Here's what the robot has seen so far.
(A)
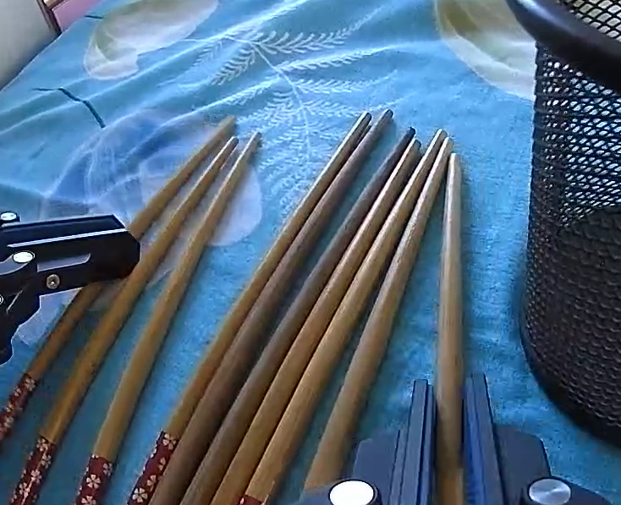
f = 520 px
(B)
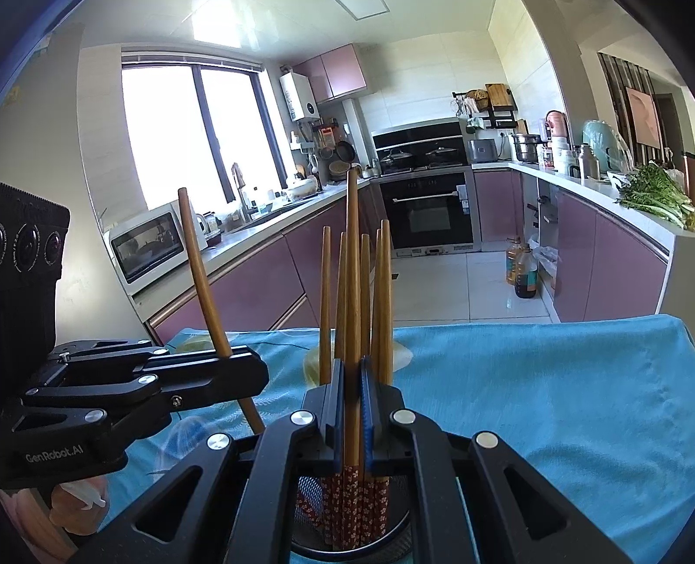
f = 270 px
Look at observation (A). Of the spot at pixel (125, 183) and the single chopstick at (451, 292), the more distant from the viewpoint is the spot at pixel (125, 183).
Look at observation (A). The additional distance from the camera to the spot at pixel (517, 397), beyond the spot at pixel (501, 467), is 4.0 centimetres.
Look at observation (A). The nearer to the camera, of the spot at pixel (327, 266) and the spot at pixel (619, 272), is the spot at pixel (619, 272).
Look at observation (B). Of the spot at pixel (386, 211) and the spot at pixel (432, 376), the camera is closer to the spot at pixel (432, 376).
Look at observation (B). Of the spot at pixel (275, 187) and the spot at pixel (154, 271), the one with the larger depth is the spot at pixel (275, 187).
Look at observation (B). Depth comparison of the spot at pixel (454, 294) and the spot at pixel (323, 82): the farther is the spot at pixel (323, 82).
